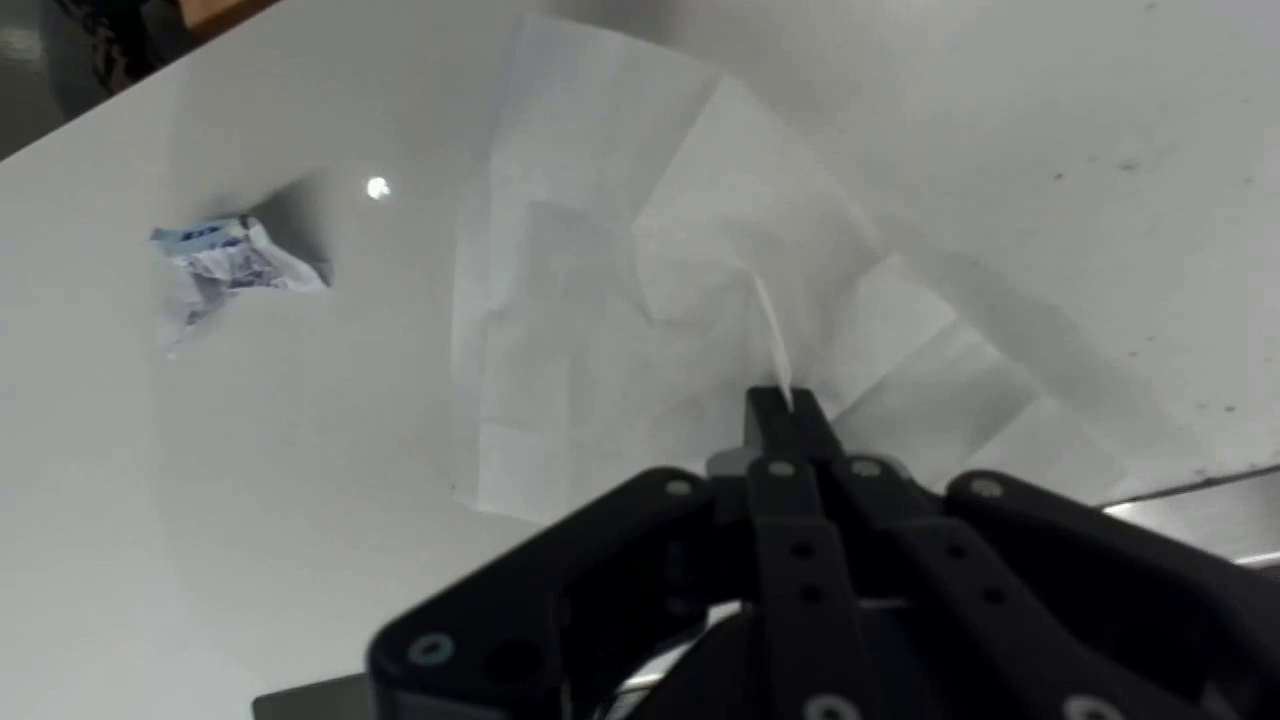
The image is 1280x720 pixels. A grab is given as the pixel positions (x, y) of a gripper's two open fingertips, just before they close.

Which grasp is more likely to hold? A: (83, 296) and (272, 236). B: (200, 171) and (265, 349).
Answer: B

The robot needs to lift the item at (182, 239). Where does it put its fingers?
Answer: [[217, 190], [260, 334]]

